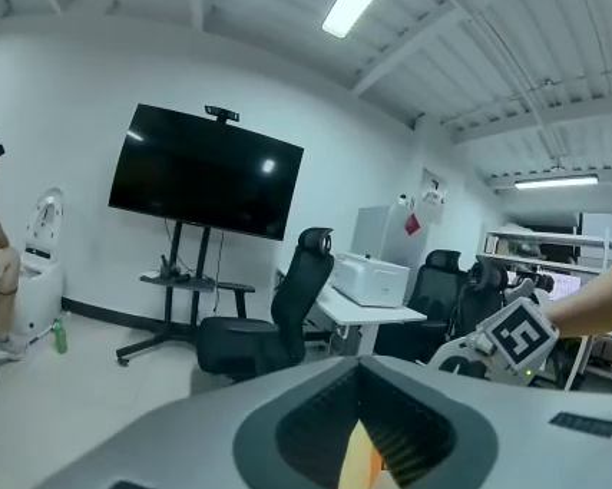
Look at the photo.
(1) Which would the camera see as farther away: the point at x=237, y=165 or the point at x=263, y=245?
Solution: point at x=263, y=245
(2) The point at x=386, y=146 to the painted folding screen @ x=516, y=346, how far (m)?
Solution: no painted folding screen visible
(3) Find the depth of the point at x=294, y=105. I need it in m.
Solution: 2.73
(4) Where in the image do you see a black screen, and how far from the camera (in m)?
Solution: x=204, y=168, 2.01 metres
